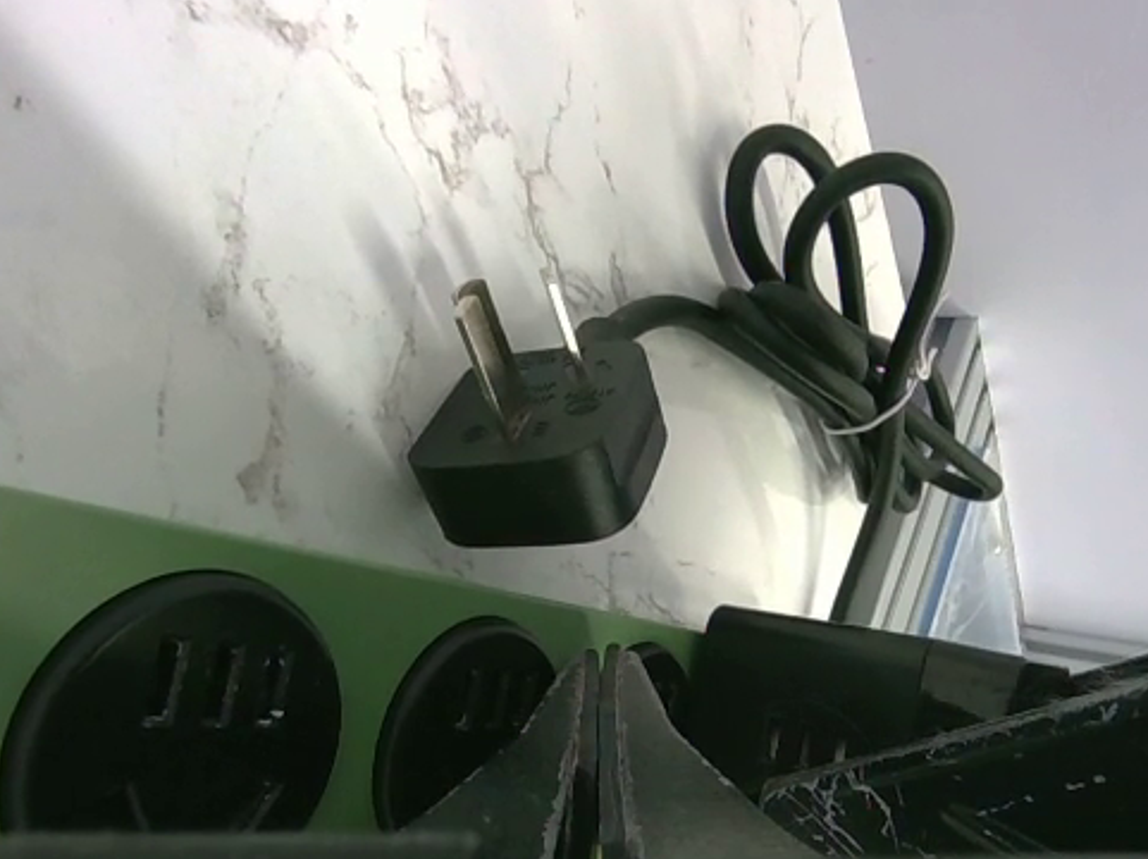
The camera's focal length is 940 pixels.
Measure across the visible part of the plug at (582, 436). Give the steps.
Actual size ≈ 3.9 cm
Edge pixels: (446, 396), (659, 460)
Apparent size = √((659 − 446)² + (460 − 396)²) = 222 px
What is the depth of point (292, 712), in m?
0.10
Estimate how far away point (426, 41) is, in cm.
14.8
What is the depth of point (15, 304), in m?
0.10
